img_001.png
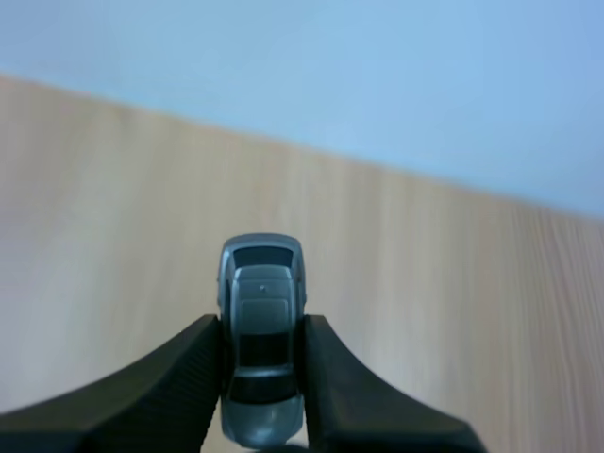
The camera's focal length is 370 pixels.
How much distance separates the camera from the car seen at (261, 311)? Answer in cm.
about 11 cm
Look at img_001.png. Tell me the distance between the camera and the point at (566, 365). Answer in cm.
about 29 cm
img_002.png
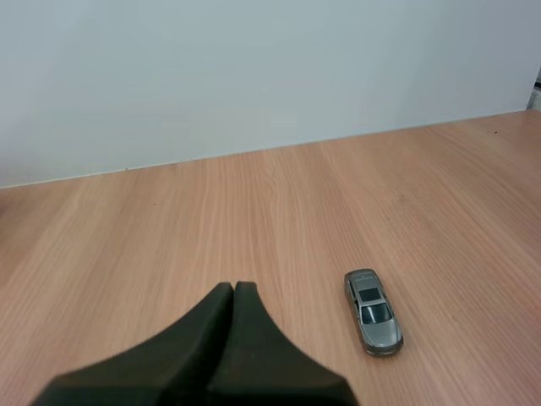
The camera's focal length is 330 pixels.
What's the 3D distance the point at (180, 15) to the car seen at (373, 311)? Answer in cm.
about 37 cm
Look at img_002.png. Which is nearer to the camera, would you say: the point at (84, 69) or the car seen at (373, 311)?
the car seen at (373, 311)
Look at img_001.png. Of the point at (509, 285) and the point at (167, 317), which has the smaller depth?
the point at (167, 317)
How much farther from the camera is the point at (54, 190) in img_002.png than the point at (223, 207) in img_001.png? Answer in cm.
20 cm
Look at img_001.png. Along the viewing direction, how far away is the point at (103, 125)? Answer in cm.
about 26 cm
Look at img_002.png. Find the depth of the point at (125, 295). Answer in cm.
about 29 cm
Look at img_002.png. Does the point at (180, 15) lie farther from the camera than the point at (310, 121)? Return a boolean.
false
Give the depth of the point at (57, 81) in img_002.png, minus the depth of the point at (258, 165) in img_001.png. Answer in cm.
13 cm
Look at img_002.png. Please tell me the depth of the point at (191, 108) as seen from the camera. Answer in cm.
about 44 cm
